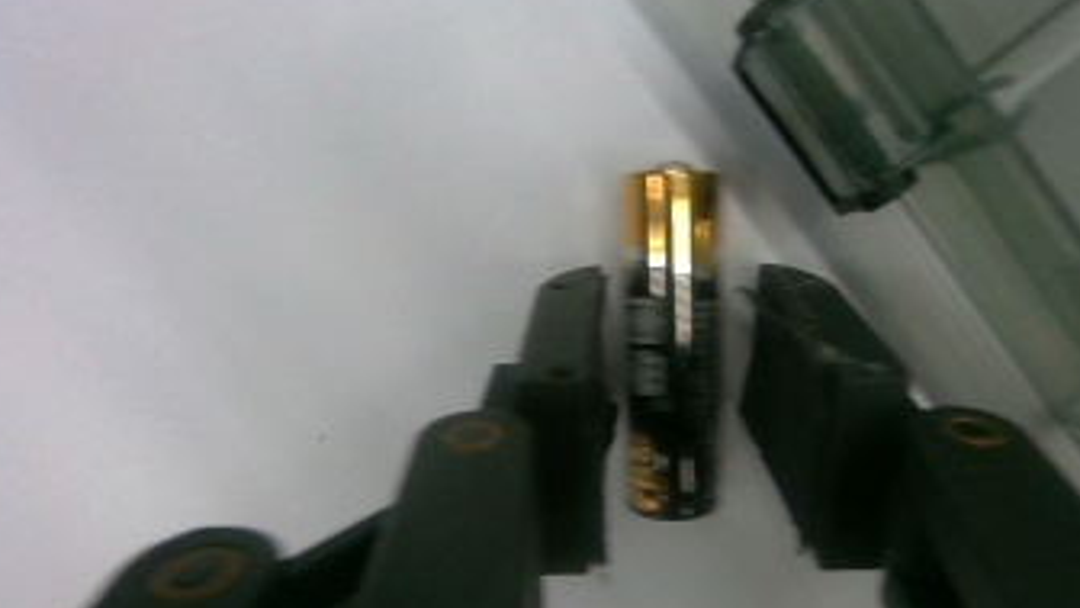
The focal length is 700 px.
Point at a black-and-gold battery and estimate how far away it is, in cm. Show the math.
Position in the image: (670, 191)
Opposite edges: (673, 165), (673, 516)
Size in the image = 516 − 165 = 351 px
Physical size ≈ 4.4 cm
Distance from the camera = focal length × physical size / size in the image = 700 × 4.4 / 351 = 8.8 cm
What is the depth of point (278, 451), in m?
0.115
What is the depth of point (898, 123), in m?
0.071
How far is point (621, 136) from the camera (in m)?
0.105
